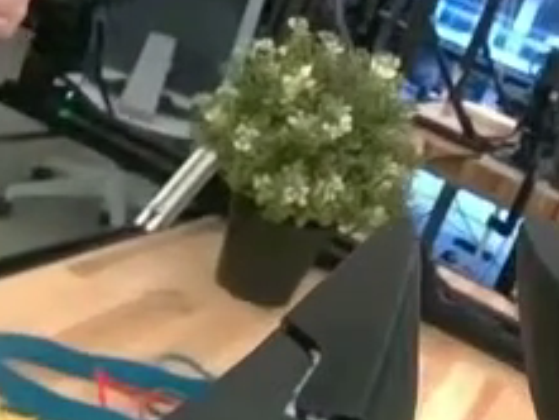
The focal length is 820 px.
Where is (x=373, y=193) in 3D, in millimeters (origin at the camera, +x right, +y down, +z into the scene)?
(69, -12, 595)

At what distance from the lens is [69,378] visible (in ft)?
1.608

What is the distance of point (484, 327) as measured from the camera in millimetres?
750

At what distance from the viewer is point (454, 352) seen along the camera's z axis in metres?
0.722

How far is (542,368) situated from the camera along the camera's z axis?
9.4 cm

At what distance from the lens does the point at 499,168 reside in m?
1.706

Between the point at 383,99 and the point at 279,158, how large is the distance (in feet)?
0.300

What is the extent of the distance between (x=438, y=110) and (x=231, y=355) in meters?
1.640

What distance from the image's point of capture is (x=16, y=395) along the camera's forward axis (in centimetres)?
44.5

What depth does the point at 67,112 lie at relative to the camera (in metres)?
0.918

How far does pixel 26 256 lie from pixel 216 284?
14.5 cm

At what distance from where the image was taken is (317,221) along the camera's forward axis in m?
0.632

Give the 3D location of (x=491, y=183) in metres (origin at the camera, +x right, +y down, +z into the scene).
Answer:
(0.443, -0.054, 1.676)

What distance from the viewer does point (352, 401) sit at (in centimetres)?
6.3

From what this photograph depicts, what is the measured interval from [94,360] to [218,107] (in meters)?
0.205

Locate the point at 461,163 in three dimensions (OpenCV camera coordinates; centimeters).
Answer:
(38.8, -9.9, 171.7)
